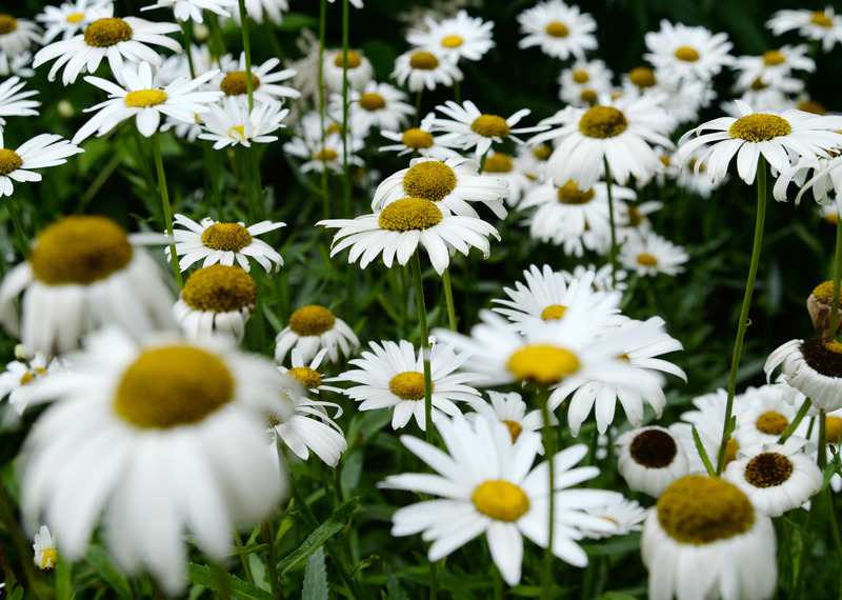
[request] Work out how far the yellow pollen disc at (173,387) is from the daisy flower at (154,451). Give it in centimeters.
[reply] 1.6 centimeters.
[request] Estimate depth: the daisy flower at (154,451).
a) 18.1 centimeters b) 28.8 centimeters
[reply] b)
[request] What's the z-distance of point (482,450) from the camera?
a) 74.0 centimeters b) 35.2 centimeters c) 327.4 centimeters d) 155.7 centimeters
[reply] b)
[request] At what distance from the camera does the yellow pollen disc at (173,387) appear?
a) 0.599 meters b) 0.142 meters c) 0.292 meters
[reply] c)
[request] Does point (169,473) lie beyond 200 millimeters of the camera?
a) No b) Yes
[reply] b)
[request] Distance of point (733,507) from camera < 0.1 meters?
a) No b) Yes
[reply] a)
